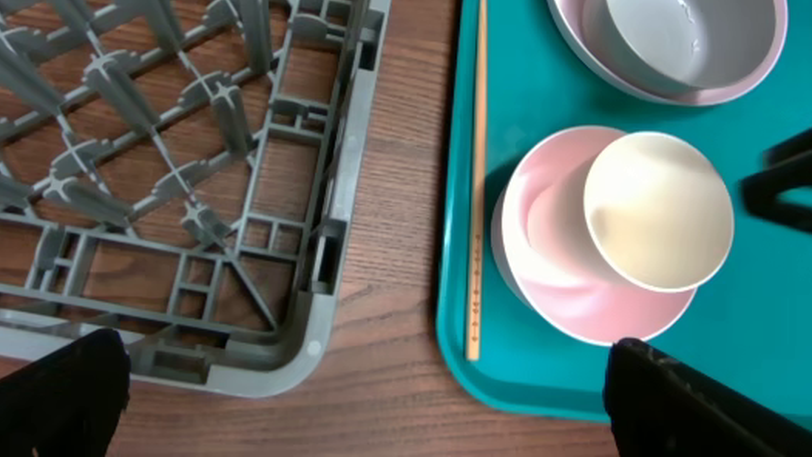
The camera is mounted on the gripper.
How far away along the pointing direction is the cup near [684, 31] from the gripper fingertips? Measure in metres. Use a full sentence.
The fingertips would draw level with the cup near [684, 31] after a forward move of 0.302 m.

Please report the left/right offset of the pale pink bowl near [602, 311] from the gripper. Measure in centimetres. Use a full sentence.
Lining my fingers up with the pale pink bowl near [602, 311] takes a sideways move of 12.9 cm to the right.

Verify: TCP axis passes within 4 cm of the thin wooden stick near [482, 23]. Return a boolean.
False

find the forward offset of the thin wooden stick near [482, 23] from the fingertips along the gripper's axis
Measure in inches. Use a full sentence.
Moving straight along its axis, the tool tip reaches the level of the thin wooden stick near [482, 23] after 10.9 in.

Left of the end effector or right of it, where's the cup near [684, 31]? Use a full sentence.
Horizontally, the cup near [684, 31] is offset from the gripper to the right.

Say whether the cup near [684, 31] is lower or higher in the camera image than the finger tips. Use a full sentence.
In the camera image, the cup near [684, 31] appears higher than the finger tips.

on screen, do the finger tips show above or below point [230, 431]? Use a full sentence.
In the photo, the finger tips are above point [230, 431].

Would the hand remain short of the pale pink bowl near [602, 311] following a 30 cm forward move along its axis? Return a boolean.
False

